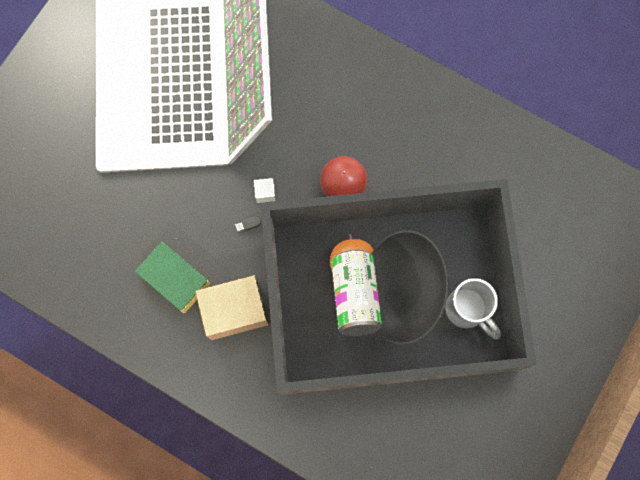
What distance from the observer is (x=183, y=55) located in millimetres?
1474

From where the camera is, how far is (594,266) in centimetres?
139.9

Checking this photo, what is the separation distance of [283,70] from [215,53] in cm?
12.7

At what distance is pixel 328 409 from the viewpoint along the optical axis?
53.06 inches

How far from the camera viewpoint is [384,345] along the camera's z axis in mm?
1368

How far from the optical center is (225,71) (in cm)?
145.9

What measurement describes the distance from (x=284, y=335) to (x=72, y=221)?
42.4 cm

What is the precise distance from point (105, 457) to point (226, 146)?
659mm

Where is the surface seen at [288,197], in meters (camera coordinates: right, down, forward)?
(-0.055, -0.075, 1.428)

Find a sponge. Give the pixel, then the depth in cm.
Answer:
(172, 277), 136.1 cm

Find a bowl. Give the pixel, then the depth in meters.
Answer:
[409, 286], 1.291 meters

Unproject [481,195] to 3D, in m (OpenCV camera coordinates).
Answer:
(0.267, -0.074, 1.343)

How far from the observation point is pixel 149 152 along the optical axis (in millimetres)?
1435

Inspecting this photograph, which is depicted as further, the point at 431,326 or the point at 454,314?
the point at 454,314

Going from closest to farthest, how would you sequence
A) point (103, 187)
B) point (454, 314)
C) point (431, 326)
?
point (431, 326) < point (454, 314) < point (103, 187)

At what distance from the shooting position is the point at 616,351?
1.367m

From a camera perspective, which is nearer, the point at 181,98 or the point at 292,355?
the point at 292,355

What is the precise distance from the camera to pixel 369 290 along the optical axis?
1.238 meters

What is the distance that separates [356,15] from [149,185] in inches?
47.34
